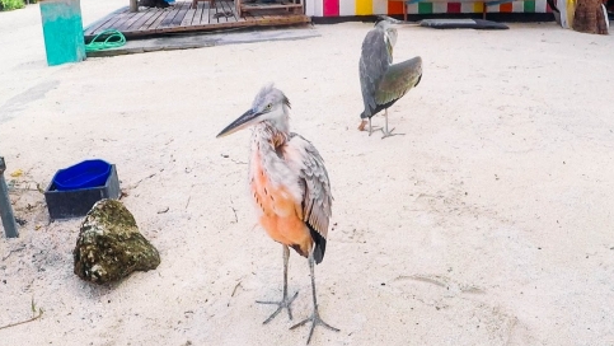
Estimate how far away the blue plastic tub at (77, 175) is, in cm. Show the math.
Endpoints: (52, 178), (111, 171)
True span ≈ 32.7 cm
Apparent span = sqrt((111 - 52)^2 + (178 - 171)^2) = 59 px
Focal length ≈ 580 px
Depth = focal length * true span / apparent span = 580 * 32.7 / 59 = 321.5 cm
